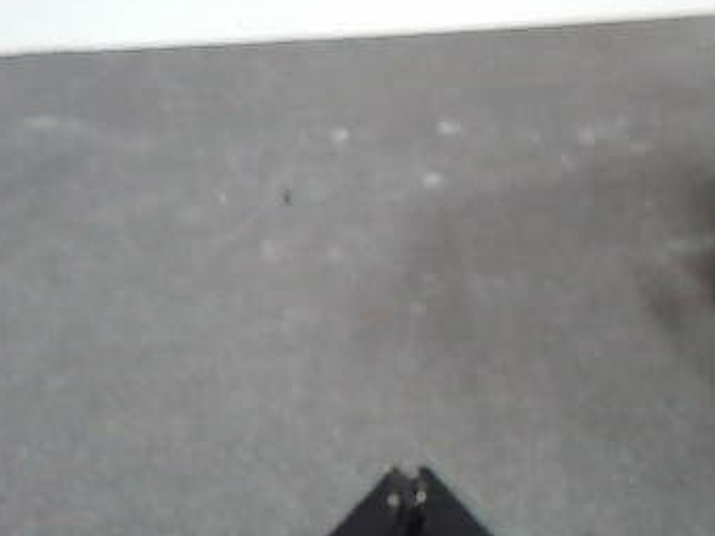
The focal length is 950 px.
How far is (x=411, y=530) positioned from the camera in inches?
4.32

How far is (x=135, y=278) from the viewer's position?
42.9 cm

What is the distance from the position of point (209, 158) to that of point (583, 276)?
233 mm

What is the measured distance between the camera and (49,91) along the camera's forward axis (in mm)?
655

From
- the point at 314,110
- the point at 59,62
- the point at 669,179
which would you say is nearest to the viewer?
the point at 669,179

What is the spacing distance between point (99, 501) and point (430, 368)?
0.126 m

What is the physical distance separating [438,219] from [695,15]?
1.254ft

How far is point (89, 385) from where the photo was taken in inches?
14.23

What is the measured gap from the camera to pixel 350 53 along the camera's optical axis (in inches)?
27.33

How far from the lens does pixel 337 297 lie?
406 millimetres

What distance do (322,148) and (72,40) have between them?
28.1 centimetres

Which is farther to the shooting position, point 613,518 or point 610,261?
point 610,261

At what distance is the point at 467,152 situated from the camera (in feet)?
1.742

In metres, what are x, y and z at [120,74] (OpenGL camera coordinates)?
(-0.163, 0.133, -0.678)

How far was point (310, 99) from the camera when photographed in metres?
0.616

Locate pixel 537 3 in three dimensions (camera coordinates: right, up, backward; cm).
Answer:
(13.7, 20.2, -73.3)

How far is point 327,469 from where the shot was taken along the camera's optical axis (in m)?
0.312

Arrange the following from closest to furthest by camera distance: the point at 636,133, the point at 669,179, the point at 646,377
1. the point at 646,377
2. the point at 669,179
3. the point at 636,133

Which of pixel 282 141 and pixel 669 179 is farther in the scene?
pixel 282 141

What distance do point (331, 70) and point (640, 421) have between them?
40.6cm

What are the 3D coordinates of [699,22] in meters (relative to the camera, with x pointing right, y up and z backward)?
(0.256, 0.184, -0.712)

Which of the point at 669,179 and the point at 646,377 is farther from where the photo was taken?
the point at 669,179

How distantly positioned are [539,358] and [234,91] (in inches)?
13.68
